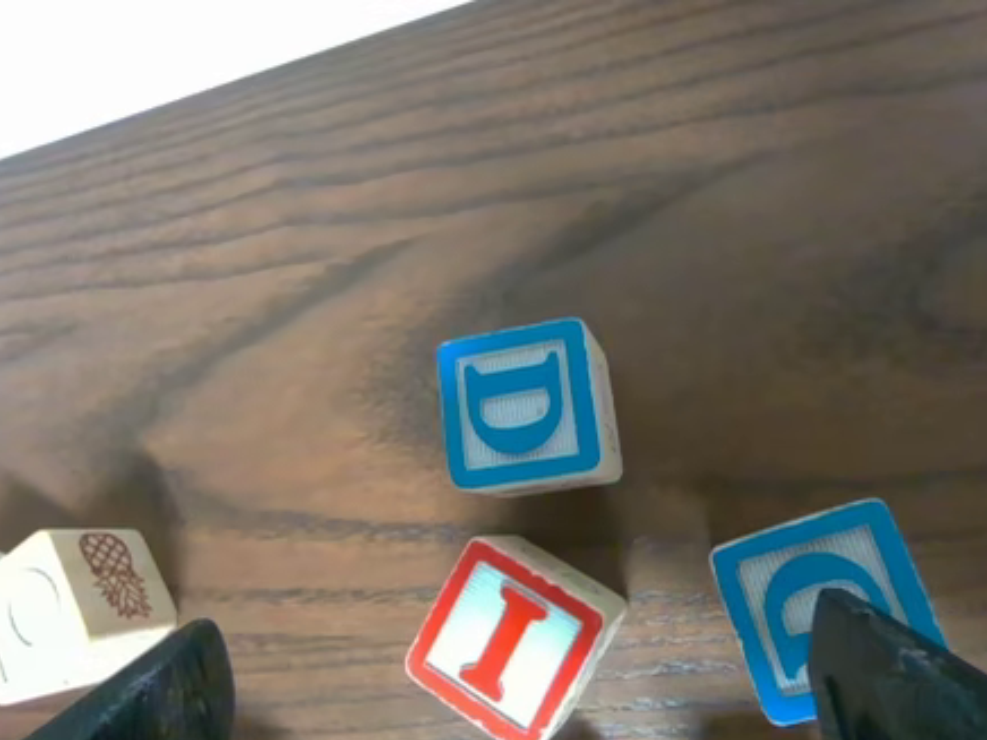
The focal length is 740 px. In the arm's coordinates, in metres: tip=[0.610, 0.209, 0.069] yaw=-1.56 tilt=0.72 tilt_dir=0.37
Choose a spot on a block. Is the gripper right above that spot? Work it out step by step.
Block: at (521, 621)
Spot straight below the gripper: (562, 649)
Gap right in the picture ≈ -0.008 m
Gap up in the picture ≈ 0.005 m
Picture right, in the arm's axes = (cos(yaw), sin(yaw)) = (cos(-1.56), sin(-1.56)) = (0.011, -1.000)
Picture up, in the arm's axes = (-sin(yaw), cos(yaw)) = (1.000, 0.011)
Move = gap right × picture right + gap up × picture up = -0.008 × (0.011, -1.000) + 0.005 × (1.000, 0.011) = (0.005, 0.008) m
Target = tip + move = (0.610, 0.209) + (0.005, 0.008) = (0.615, 0.217) m
Distance to move = √(0.005² + 0.008²) = 0.009 m
Lined up (within 0.02 m)? 0.009 < 0.02, so yes
